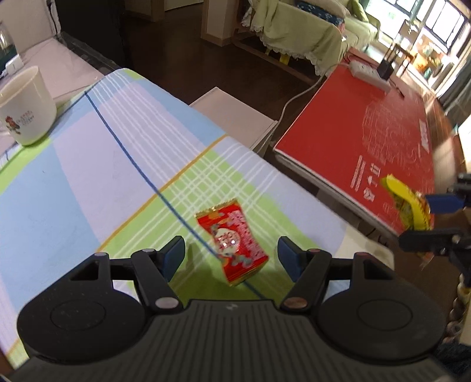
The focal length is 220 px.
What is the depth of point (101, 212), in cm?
18.1
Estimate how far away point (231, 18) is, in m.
1.452
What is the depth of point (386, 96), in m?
0.536
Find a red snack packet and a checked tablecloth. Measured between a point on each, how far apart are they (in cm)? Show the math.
Red snack packet: pixel (235, 244), depth ≈ 17.4 cm
Checked tablecloth: pixel (88, 182), depth ≈ 19.2 cm
Offset across the image ≈ 15.9 cm
Depth offset = 19.2 - 17.4 = 1.8 cm
Distance = √(offset across the image² + depth offset²) = √(15.9² + 1.8²) = 16.0 cm
